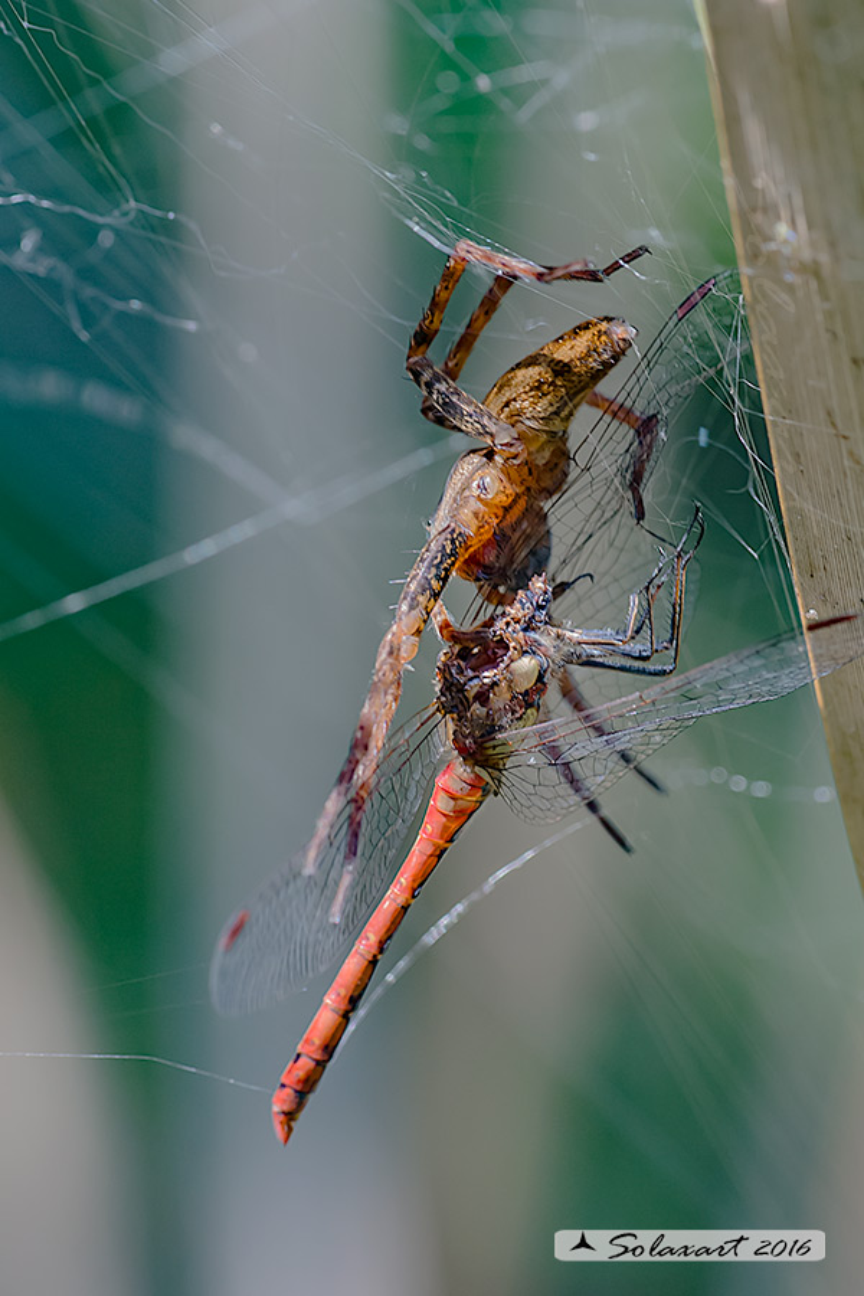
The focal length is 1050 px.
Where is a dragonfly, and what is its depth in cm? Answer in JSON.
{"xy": [579, 576], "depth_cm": 4.9}
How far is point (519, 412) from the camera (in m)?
0.044
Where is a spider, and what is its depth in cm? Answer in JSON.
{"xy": [500, 493], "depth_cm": 4.5}
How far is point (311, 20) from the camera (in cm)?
7.0
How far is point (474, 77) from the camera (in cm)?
6.6
